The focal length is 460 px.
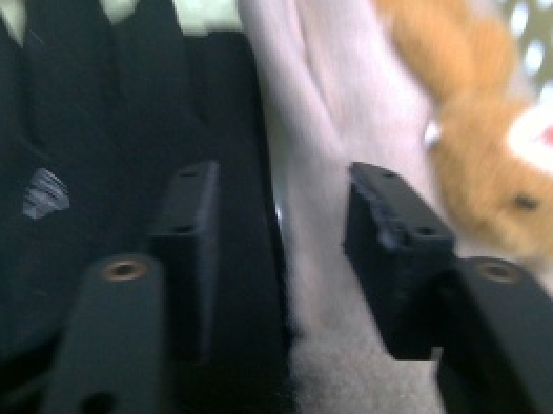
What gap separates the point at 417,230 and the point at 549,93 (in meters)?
0.10

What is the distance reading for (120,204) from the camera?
13.1 centimetres

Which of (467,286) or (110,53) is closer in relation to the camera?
(467,286)

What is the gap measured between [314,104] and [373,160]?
0.074ft

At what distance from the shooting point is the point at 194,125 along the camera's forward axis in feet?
0.45

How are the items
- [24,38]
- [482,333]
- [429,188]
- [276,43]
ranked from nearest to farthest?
[482,333]
[429,188]
[276,43]
[24,38]

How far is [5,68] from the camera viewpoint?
5.62 inches

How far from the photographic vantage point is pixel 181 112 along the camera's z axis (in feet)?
0.45

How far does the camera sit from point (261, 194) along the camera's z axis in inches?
5.22

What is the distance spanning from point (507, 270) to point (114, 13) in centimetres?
14.9

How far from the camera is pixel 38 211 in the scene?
0.437ft

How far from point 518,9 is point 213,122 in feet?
0.36

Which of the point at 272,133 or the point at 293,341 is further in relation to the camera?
the point at 272,133

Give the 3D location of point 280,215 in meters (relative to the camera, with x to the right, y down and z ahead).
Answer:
(0.001, 0.003, 0.137)

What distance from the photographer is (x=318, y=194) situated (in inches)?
4.78

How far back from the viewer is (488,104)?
11.7cm

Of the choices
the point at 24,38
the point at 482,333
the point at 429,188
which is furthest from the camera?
the point at 24,38

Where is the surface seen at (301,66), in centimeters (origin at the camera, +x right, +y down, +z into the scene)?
(0.7, -3.9, 12.8)

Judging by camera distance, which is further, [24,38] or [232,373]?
[24,38]

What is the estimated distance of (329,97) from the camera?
0.13m

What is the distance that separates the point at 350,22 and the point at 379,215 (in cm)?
6.6

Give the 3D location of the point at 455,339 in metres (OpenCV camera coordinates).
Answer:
(0.029, 0.021, 0.074)

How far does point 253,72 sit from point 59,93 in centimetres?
6.2
